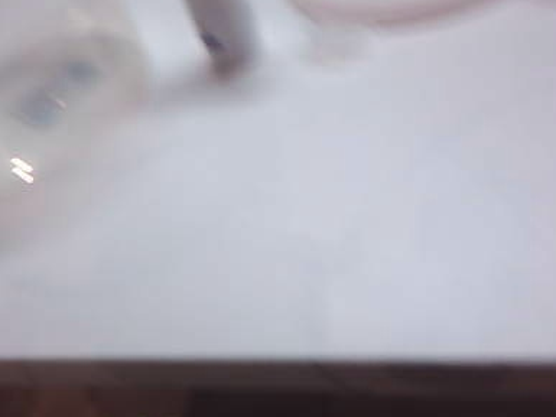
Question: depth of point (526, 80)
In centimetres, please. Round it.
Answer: Around 28 centimetres

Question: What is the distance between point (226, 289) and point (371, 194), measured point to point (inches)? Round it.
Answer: Around 3 inches

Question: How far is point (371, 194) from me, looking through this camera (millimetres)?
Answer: Around 268 millimetres

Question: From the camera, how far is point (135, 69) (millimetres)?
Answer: Around 378 millimetres

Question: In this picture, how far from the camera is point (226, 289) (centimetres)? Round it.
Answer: Around 26 centimetres

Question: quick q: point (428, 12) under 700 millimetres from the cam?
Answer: Yes

